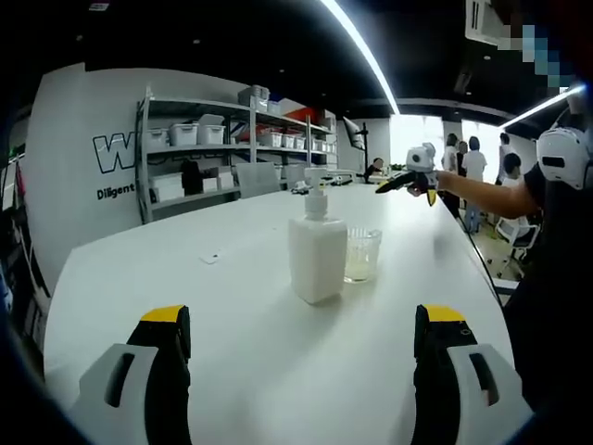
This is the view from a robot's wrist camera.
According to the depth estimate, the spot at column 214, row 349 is eighteen centimetres from the camera.
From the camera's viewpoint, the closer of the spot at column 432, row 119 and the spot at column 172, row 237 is the spot at column 172, row 237.
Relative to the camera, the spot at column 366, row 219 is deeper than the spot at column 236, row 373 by fifty-four centimetres.
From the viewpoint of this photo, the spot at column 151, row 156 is one hundred sixty-four centimetres away.
